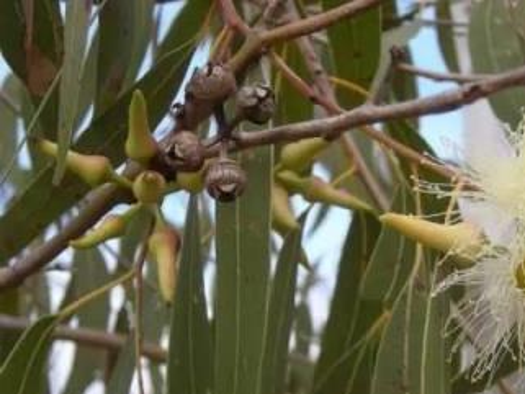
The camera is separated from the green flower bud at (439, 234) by 29.5cm.
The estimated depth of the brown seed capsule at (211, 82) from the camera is 29.2cm.
